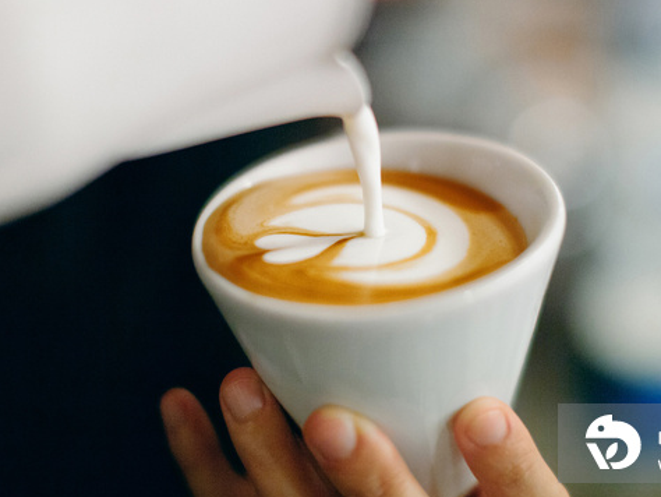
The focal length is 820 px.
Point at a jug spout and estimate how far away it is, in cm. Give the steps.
Pixel: (276, 102)
Edge pixels: (134, 155), (366, 77)
Apparent size = √((366 − 134)² + (155 − 77)²) = 245 px
Actual size ≈ 5.3 cm
Distance from the camera = focal length × actual size / apparent size = 820 × 5.3 / 245 = 17.7 cm
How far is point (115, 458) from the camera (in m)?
0.296
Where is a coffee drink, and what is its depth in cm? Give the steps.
Pixel: (339, 247)
Edge pixels: (202, 242), (523, 233)
Apparent size = √((523 − 202)² + (242 − 233)²) = 321 px
Actual size ≈ 8.9 cm
Distance from the camera = focal length × actual size / apparent size = 820 × 8.9 / 321 = 22.7 cm
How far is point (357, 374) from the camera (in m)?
0.184
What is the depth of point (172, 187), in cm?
30.4
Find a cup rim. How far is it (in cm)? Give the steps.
Pixel: (398, 306)
Edge pixels: (194, 256), (565, 217)
Apparent size = √((565 − 194)² + (256 − 217)²) = 373 px
Actual size ≈ 8.5 cm
Distance from the camera = focal length × actual size / apparent size = 820 × 8.5 / 373 = 18.7 cm
